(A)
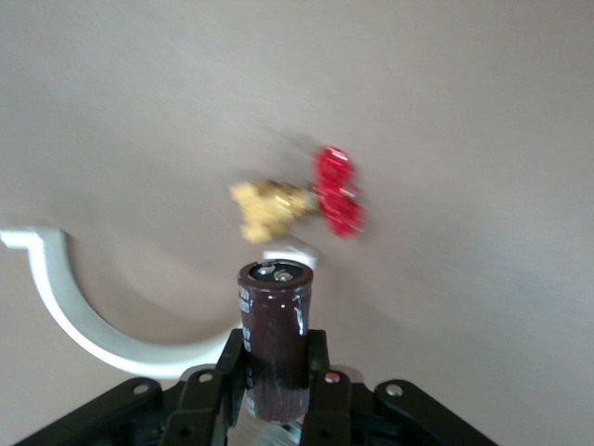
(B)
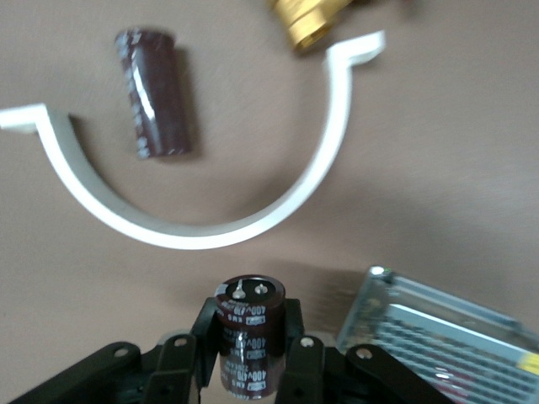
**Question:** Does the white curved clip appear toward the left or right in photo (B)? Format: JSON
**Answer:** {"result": "left"}

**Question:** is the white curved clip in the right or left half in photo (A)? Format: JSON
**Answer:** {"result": "left"}

